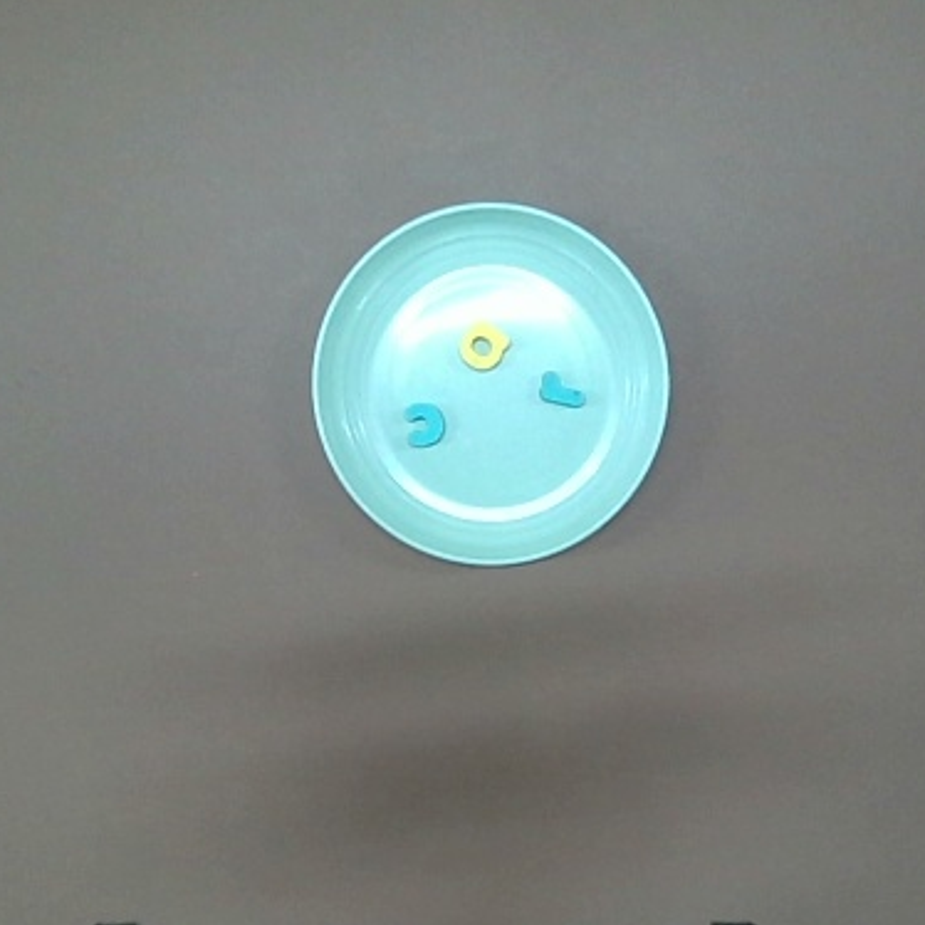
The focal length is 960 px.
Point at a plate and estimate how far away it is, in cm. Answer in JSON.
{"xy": [495, 448], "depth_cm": 55.5}
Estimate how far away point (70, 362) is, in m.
0.55
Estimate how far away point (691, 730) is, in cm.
59.3
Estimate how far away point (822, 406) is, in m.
0.56
